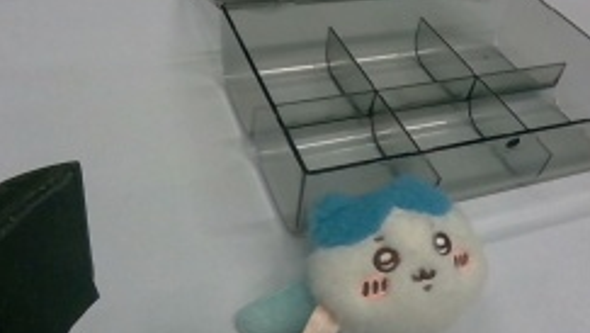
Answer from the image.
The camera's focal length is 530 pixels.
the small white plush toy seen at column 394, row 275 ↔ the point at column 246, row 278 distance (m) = 0.061
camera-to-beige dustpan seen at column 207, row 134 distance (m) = no beige dustpan in this image
